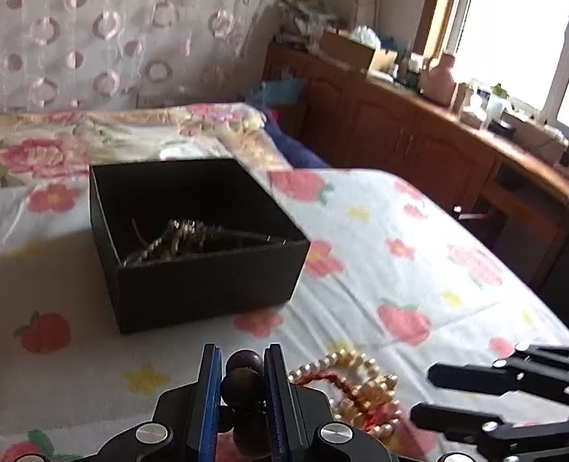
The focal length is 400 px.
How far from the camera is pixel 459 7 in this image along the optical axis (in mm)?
1757

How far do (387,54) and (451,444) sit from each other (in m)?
1.877

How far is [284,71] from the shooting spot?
2.137 m

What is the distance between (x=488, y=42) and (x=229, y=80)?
145.3 cm

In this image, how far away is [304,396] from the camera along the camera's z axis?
9.3cm

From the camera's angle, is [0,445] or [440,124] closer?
[0,445]

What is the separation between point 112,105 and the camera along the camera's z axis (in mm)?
1927

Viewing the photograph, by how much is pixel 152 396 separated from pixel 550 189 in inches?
52.95

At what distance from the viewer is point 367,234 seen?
0.409 meters

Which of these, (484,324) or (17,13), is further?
(17,13)

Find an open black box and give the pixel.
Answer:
[193, 244]

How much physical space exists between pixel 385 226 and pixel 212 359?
0.359m

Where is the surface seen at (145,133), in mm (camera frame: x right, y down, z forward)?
(-437, -317, 1193)

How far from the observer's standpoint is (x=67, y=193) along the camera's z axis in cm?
33.8

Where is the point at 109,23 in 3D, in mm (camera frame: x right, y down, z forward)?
(-838, -1061, 1667)

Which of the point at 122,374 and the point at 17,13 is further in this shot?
the point at 17,13

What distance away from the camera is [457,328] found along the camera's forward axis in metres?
0.319

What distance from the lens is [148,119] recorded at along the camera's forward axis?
1.283 metres
